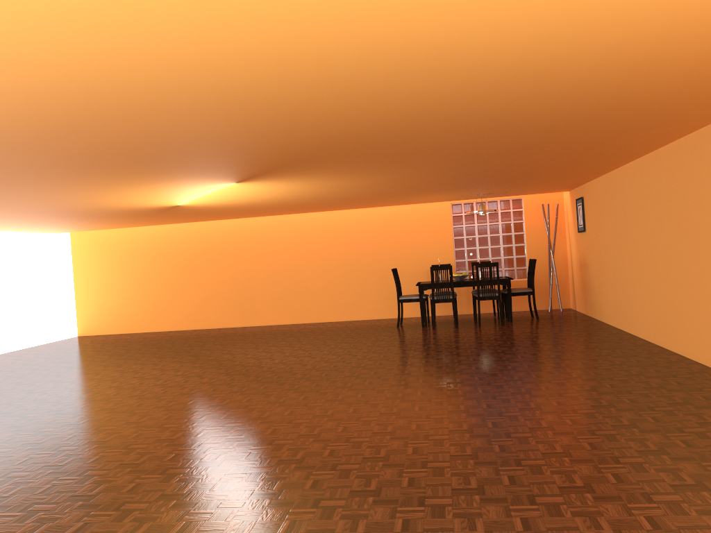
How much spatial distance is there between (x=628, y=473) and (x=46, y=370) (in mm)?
6101

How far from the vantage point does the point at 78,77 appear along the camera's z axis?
2.29m

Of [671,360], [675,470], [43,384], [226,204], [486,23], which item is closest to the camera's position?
[486,23]

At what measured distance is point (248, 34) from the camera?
1.98 m

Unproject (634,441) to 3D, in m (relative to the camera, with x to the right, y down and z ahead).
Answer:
(1.33, 0.84, 2.95)

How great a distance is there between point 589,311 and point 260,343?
4288 mm

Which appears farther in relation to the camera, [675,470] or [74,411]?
[74,411]

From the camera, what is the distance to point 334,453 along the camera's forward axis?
3091 mm

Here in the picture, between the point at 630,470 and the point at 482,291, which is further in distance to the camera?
the point at 482,291

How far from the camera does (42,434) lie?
3.88 meters

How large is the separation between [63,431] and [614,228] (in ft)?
18.4

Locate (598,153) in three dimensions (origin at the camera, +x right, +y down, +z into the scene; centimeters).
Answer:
(205, -96, 519)

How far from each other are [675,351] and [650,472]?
2969mm

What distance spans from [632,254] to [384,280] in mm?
4216

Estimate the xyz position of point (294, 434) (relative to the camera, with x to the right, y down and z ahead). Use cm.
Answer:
(-34, 95, 348)

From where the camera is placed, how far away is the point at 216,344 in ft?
25.9

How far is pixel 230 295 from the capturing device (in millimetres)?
9957

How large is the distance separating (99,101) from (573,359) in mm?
4142

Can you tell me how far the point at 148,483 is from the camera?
2845 millimetres

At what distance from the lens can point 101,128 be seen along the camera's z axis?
10.2 feet

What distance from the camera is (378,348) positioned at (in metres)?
6.53

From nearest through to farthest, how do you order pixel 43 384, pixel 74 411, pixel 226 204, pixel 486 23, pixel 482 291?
pixel 486 23 → pixel 74 411 → pixel 43 384 → pixel 226 204 → pixel 482 291

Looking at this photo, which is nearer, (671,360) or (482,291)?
(671,360)
